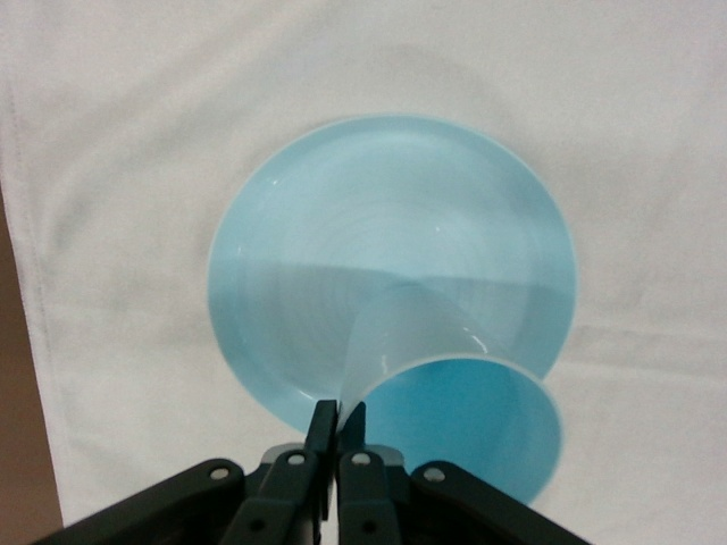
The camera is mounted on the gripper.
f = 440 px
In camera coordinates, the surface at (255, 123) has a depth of 20.9 centimeters.
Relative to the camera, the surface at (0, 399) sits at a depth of 26.6 centimeters.
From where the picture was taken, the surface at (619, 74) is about 19.9 centimeters away.
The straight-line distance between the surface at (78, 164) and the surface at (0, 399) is 16.1 centimeters.
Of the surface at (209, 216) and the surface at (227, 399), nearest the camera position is the surface at (209, 216).
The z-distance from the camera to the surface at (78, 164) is 21.6 centimeters.
